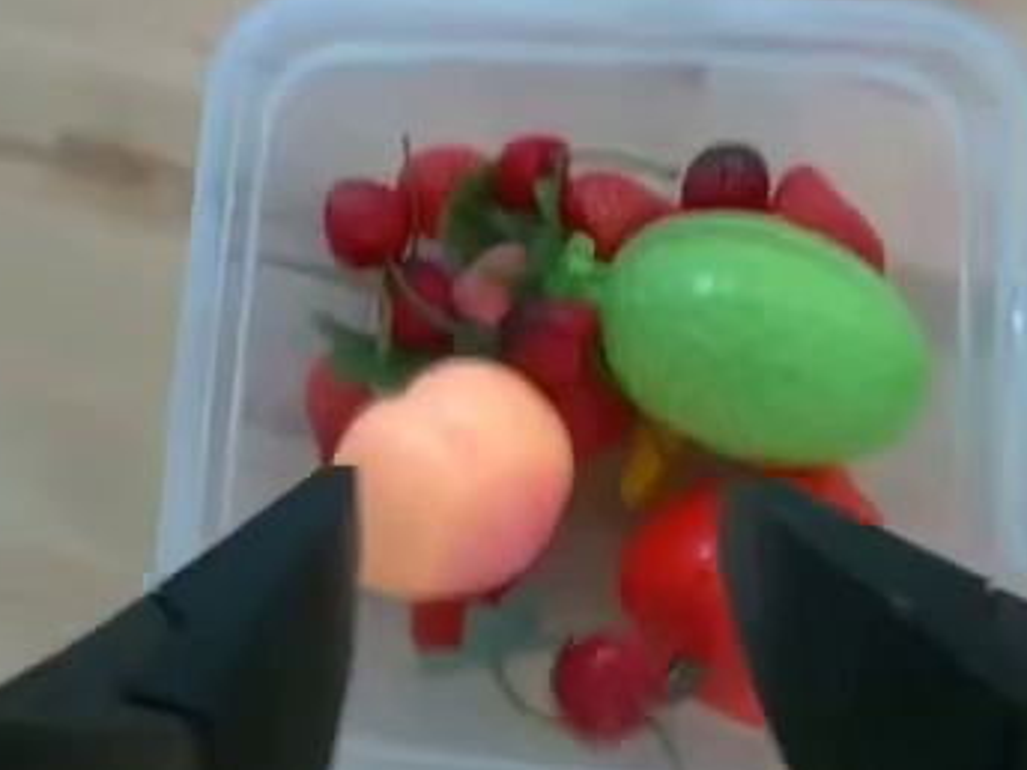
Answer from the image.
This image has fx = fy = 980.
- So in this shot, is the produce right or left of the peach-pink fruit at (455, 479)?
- right
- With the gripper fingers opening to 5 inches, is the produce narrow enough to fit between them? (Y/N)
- Y
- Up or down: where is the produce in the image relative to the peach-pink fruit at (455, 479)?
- up
